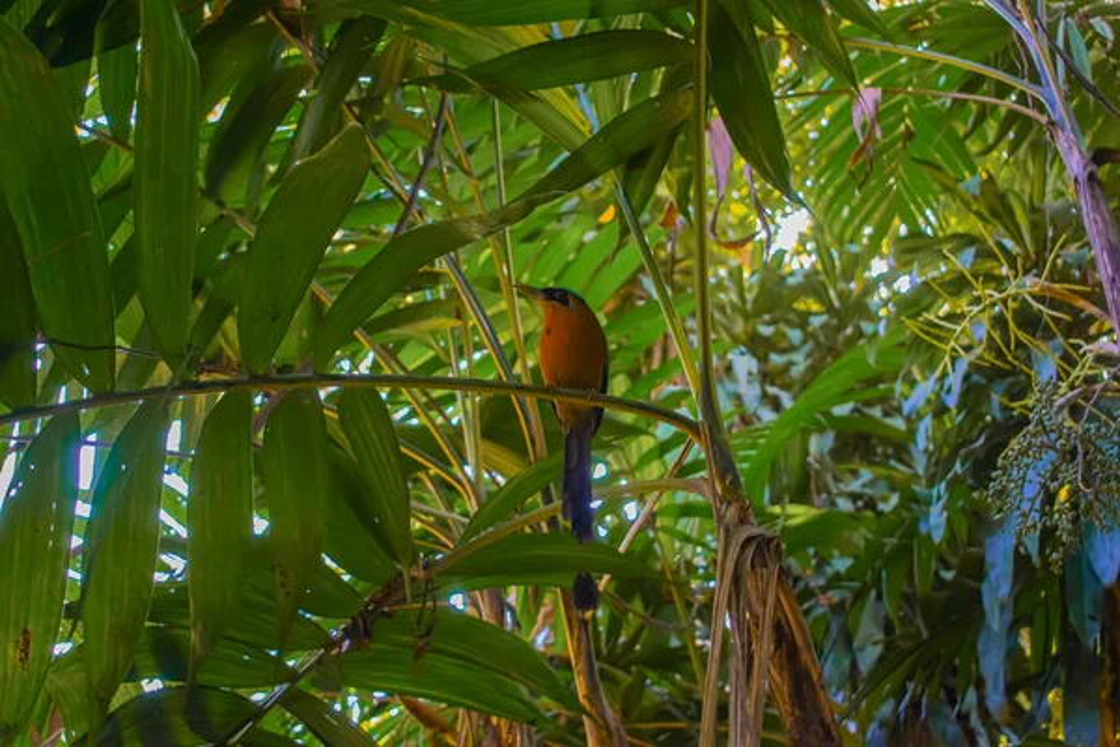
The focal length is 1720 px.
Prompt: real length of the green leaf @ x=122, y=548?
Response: I'd guess 0.37 m.

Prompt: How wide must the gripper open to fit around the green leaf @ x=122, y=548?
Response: 0.08 m or so.

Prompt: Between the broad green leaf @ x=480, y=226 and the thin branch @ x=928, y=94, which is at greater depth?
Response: The thin branch, by depth.

